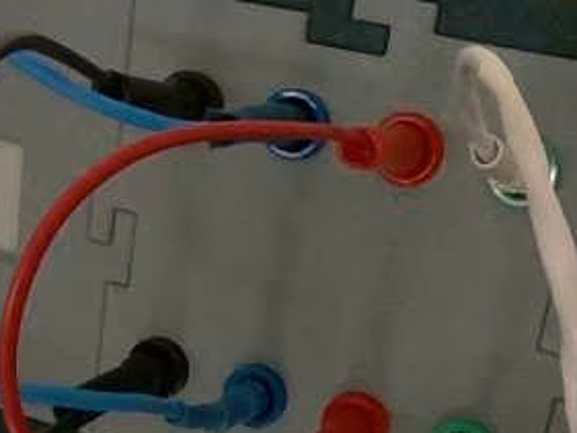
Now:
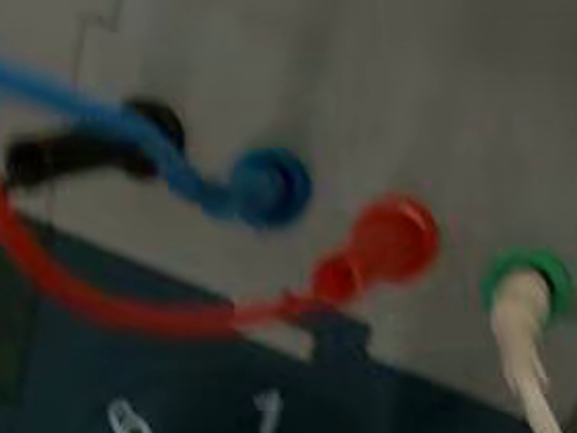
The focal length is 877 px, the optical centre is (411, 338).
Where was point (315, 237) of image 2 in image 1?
[296, 428]
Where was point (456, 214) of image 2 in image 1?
[399, 399]
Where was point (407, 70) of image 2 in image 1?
[347, 297]
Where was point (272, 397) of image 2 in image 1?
out of view
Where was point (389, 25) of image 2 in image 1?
[328, 266]
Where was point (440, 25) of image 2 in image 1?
[366, 262]
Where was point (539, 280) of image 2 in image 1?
out of view
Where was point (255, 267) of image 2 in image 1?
out of view
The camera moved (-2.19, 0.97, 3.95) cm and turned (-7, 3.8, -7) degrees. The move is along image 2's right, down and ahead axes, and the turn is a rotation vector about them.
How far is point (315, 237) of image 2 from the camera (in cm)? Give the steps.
Match in image 1: (296, 428)
Lens distortion: small
Without the rotation = (296, 428) rotated by (7, -3.8, 7) degrees = (233, 303)
Parallax in x = 233 − 315 = -82 px
Pixels from centre = 233 − 411 = -178 px
Depth = (focal length × move right − pixels from centre × move ahead) / parallax = (877 × (-2.19) − (-178) × 3.95) / (-82) = (-1920.63 − (-703.1)) / (-82) = -1217.53 / (-82) = 14.8 cm
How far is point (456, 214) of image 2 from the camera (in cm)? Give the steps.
Match in image 1: (399, 399)
Lens distortion: small
Without the rotation = (399, 399) rotated by (7, -3.8, 7) degrees = (340, 286)
Parallax in x = 340 − 456 = -116 px
Pixels from centre = 340 − 411 = -71 px
Depth = (focal length × move right − pixels from centre × move ahead) / parallax = (877 × (-2.19) − (-71) × 3.95) / (-116) = (-1920.63 − (-280.45)) / (-116) = -1640.18 / (-116) = 14.1 cm
